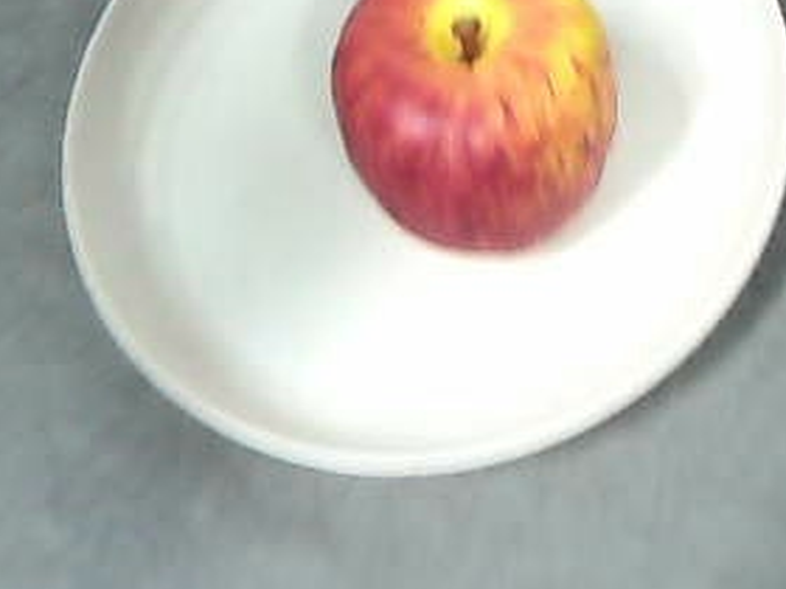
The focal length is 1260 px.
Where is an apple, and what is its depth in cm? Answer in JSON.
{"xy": [473, 63], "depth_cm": 29.9}
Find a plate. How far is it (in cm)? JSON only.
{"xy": [341, 343], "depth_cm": 35.4}
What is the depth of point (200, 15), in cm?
37.9
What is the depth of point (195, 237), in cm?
37.3
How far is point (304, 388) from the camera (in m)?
0.350
